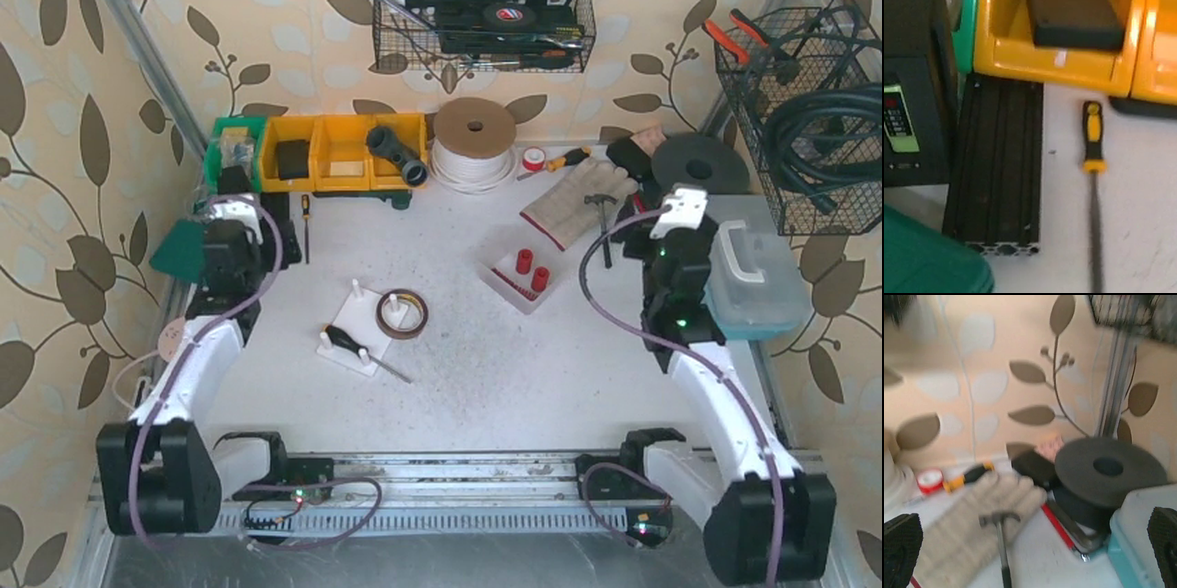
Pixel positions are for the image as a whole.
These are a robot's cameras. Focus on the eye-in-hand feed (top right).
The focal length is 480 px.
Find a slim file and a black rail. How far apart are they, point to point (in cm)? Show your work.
Slim file: at (1094, 228), depth ≈ 31.8 cm
Black rail: at (998, 162), depth ≈ 32.5 cm
Gap across the image ≈ 7.8 cm
Depth gap = 32.5 - 31.8 = 0.7 cm
Total distance = sqrt(gap across the image^2 + depth gap^2) = sqrt(7.8^2 + 0.7^2) = 7.8 cm
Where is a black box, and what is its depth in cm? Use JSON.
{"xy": [888, 75], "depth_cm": 24.5}
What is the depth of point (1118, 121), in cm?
37.8
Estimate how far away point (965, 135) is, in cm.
33.5
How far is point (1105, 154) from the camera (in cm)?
35.7
